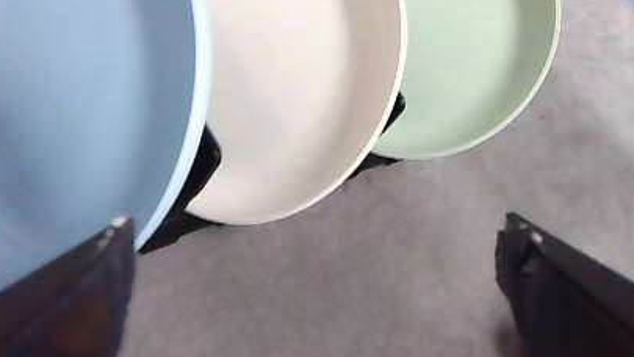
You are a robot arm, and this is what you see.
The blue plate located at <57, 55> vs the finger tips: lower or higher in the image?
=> Higher.
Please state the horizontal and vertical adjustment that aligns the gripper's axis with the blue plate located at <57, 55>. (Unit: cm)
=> Left 13.1 centimeters; down 3.4 centimeters.
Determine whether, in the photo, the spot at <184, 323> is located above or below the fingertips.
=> Below.
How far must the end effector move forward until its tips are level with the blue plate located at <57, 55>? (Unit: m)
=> 0.227 meters.
